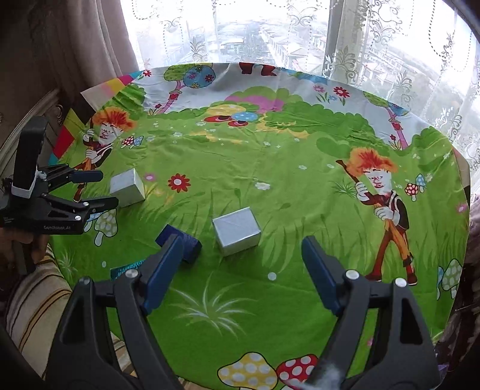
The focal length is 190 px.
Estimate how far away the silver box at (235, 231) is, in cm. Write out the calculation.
Actual size: about 4.5 cm
Opposite edges: (216, 239), (258, 224)
Size in the image = sqrt((258 - 216)^2 + (239 - 224)^2) = 45 px
Distance = focal length * actual size / size in the image = 190 * 4.5 / 45 = 19.0 cm
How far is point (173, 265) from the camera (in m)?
0.10
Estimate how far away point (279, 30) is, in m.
0.36
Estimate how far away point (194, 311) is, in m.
0.17
